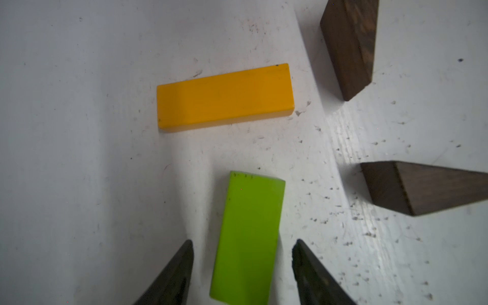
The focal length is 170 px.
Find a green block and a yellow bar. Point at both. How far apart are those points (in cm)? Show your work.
Green block: at (248, 234), depth ≈ 9.2 cm
Yellow bar: at (224, 97), depth ≈ 11.2 cm
Gap across the image ≈ 7.6 cm
Depth gap = 11.2 - 9.2 = 2.0 cm
Total distance = √(gap across the image² + depth gap²) = √(7.6² + 2.0²) = 7.9 cm
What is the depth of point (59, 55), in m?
0.15
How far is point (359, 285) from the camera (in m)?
0.10
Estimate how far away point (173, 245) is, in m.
0.12
